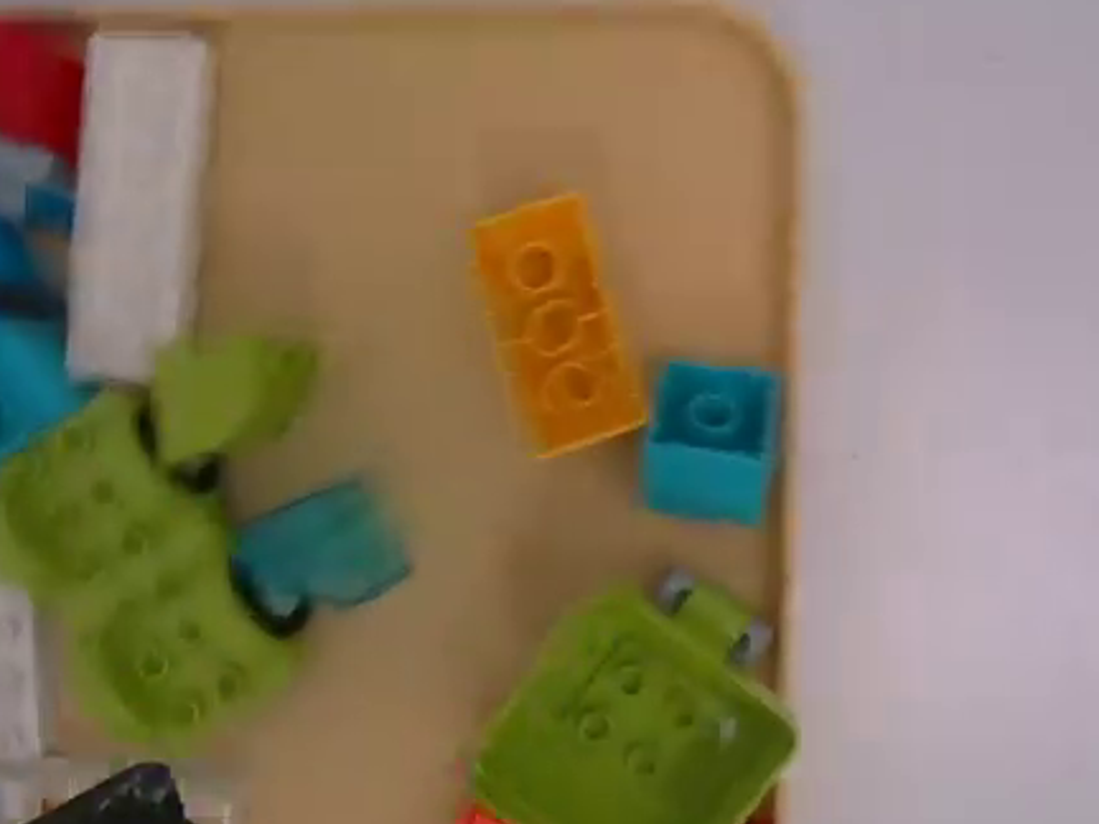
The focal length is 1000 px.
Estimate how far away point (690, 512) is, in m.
0.27
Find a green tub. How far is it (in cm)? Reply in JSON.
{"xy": [637, 754], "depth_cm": 25.8}
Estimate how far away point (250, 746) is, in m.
0.30
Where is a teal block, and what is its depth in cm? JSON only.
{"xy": [711, 446], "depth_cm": 26.4}
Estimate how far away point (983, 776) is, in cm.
28.9
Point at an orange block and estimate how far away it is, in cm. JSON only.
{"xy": [560, 326], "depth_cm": 26.7}
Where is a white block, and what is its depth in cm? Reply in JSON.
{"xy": [133, 197], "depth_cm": 27.6}
